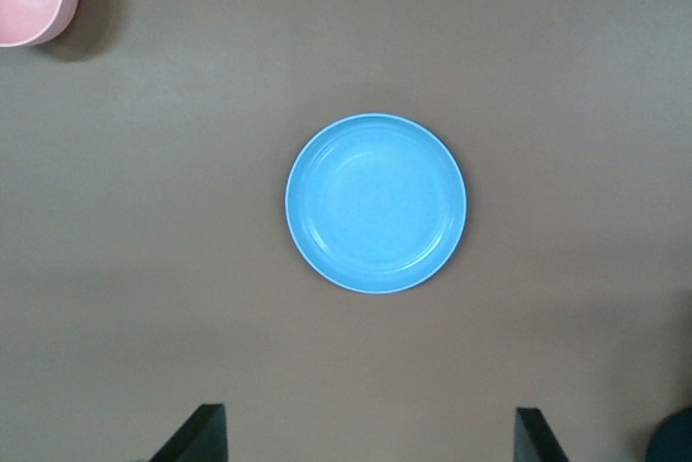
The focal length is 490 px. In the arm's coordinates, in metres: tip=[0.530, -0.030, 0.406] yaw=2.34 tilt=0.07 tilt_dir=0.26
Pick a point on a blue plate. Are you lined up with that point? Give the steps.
Blue plate: pixel (374, 188)
Where the gripper would land: (406, 230)
Gap right in the image: about -0.037 m
Gap up in the image: about 0.048 m
Image right, in the arm's axes = (cos(yaw), sin(yaw)) = (cos(2.34), sin(2.34)) = (-0.696, 0.718)
Image up, in the arm's axes = (-sin(yaw), cos(yaw)) = (-0.718, -0.696)
Move = gap right * image right + gap up * image up = -0.037 * (-0.696, 0.718) + 0.048 * (-0.718, -0.696) = (-0.009, -0.060) m
New position = tip + move = (0.530, -0.030) + (-0.009, -0.060) = (0.521, -0.090) m
Length of the move = sqrt((-0.009)^2 + (-0.060)^2) = 0.061 m
Lined up (within 0.02 m)? 0.061 >= 0.02, so no
